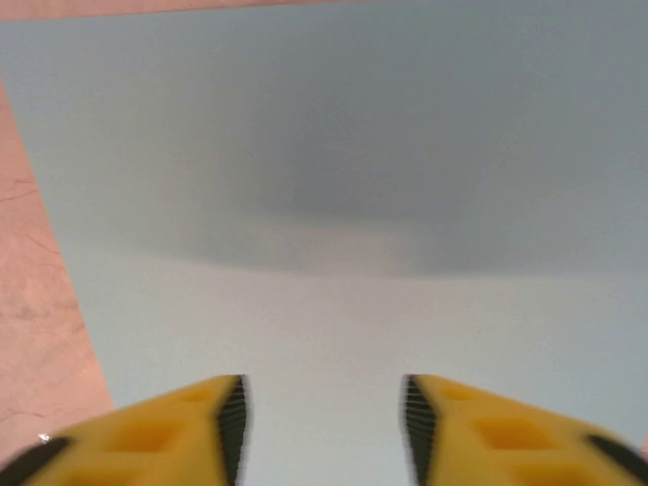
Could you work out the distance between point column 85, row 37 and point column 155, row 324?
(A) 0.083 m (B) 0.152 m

(A) 0.083 m

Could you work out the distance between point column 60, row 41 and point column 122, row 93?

0.017 m

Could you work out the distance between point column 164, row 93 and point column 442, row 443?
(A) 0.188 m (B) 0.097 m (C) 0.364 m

(B) 0.097 m

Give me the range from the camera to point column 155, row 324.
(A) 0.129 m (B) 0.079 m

(A) 0.129 m

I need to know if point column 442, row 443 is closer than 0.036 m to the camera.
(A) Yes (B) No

(B) No

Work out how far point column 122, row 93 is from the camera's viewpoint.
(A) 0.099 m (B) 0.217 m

(A) 0.099 m

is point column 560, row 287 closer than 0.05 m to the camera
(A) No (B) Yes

(A) No

